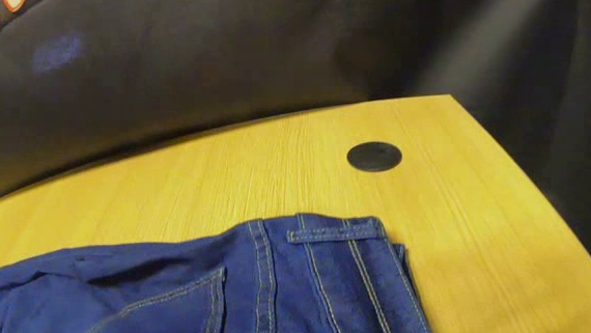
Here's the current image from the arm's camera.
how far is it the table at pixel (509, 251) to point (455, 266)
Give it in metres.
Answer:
0.042
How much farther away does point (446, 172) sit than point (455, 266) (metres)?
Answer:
0.079
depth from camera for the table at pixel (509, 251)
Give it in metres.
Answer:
0.179
